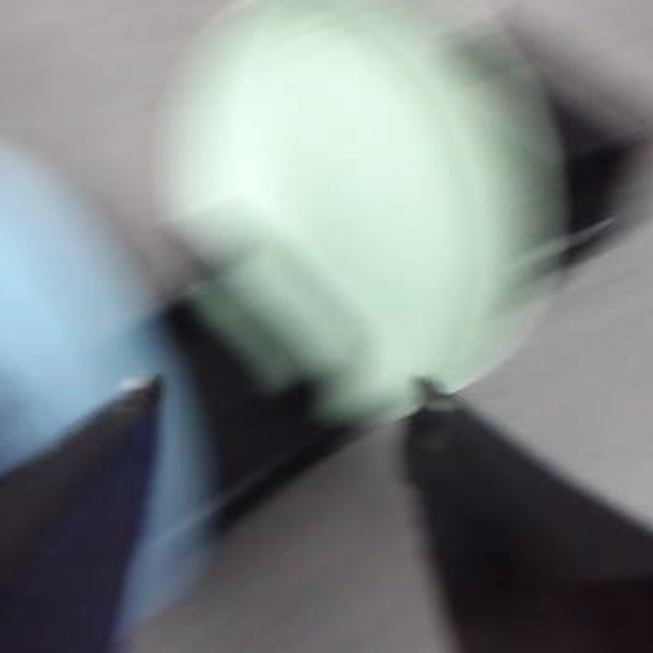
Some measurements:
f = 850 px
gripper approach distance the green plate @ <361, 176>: 28 centimeters
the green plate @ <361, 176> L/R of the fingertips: right
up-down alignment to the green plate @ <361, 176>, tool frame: down by 4 centimeters
